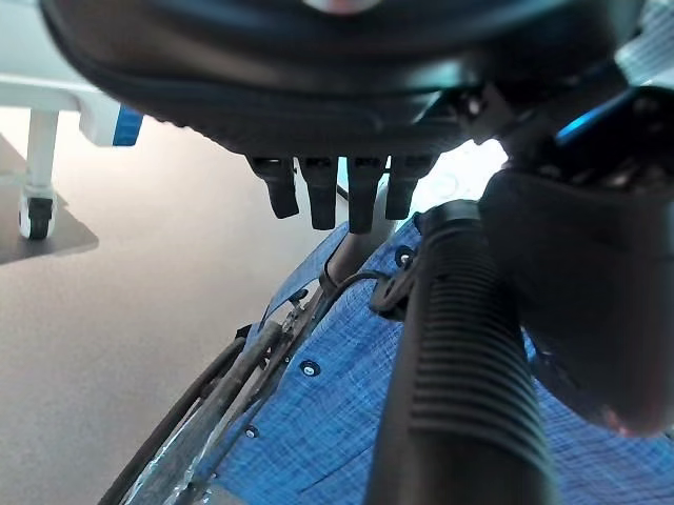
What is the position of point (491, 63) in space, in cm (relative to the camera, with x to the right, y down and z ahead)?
(2.3, -3.3, 5.2)

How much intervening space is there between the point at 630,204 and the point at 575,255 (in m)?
0.011

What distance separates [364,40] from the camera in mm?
48

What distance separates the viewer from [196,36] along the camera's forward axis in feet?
0.152

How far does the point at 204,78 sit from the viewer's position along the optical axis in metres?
0.053

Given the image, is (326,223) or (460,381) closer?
(460,381)

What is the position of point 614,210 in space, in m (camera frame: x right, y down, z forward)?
(0.036, -0.007, 0.043)

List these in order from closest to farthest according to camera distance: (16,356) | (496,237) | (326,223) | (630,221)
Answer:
(630,221) < (496,237) < (326,223) < (16,356)

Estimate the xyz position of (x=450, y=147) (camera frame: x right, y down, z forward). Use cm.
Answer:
(2.4, -2.8, 7.8)

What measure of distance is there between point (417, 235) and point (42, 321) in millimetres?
877

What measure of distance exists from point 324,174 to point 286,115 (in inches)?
2.14

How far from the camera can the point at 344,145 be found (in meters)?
0.076

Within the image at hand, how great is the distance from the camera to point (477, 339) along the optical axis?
5.9 centimetres

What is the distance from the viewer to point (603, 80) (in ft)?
0.163

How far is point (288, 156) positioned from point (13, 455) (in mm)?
782

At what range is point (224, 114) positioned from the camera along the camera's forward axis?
6.1 cm

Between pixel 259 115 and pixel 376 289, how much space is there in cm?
11.8

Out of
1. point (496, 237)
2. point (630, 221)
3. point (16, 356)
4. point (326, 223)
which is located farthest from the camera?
point (16, 356)

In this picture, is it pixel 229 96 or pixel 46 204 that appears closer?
pixel 229 96

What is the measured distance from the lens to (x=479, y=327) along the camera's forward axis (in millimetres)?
61

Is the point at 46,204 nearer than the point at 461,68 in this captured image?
No

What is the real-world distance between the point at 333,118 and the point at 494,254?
43 millimetres

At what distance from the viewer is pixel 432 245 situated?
0.094 metres
